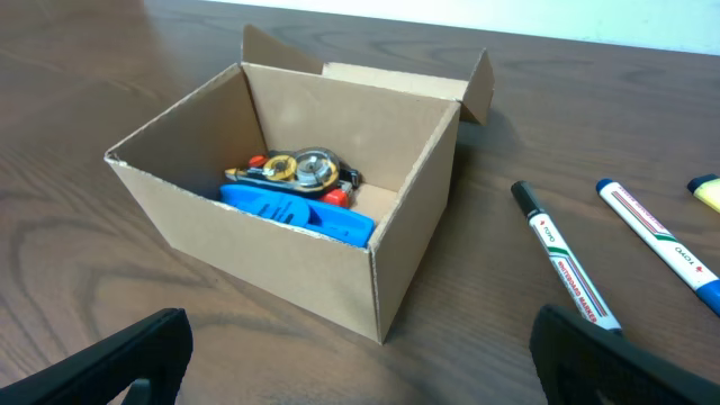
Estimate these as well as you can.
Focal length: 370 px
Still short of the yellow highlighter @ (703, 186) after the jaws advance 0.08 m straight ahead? yes
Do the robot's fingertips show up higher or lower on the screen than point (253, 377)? higher
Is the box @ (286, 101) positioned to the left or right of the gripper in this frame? left
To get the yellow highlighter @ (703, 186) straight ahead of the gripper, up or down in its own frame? down
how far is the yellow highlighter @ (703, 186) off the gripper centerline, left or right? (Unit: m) 0.269 m right
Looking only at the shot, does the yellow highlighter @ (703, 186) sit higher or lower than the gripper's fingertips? higher
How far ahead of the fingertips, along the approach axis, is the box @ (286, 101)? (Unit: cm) 24.2 cm
